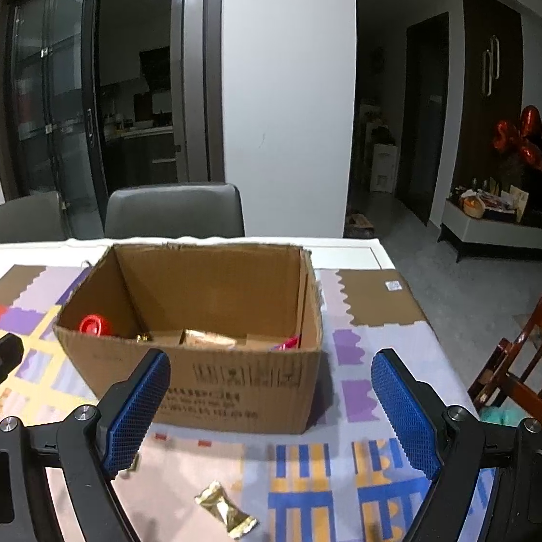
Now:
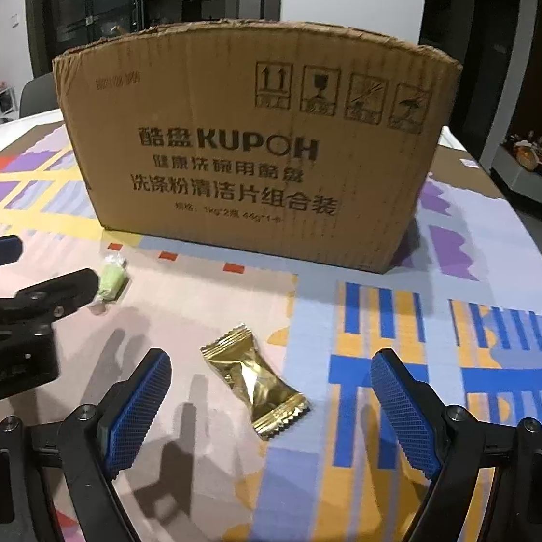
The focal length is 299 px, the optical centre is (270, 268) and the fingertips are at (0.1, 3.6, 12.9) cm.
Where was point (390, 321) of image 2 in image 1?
[306, 466]
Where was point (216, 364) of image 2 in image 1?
[203, 506]
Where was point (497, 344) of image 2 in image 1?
[390, 466]
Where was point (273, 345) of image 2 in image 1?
[234, 491]
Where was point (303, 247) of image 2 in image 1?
[245, 428]
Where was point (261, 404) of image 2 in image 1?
[231, 523]
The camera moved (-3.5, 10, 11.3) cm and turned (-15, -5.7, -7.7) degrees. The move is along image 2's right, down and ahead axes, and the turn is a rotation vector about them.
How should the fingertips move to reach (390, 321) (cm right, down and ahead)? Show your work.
In image 1: (306, 466)
Lens distortion: too large to triangulate
Depth by eye ≈ 17.6 cm
Right of the camera ≈ 7.6 cm
Down from the camera ≈ 3.4 cm
From the fingertips = (right, down, depth) - fingertips = (7.6, 3.4, 17.6) - (0.1, 3.6, 12.9) = (7.5, -0.2, 4.7) cm
Between the fingers? no
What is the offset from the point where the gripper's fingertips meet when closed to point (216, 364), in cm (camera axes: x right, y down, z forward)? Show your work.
In image 1: (203, 506)
Lens distortion: too large to triangulate
Depth by eye ≈ 14.7 cm
Right of the camera ≈ -2.8 cm
Down from the camera ≈ 5.0 cm
From the fingertips = (right, down, depth) - fingertips = (-2.8, 5.0, 14.7) - (0.1, 3.6, 12.9) = (-2.9, 1.4, 1.8) cm
Between the fingers? maybe
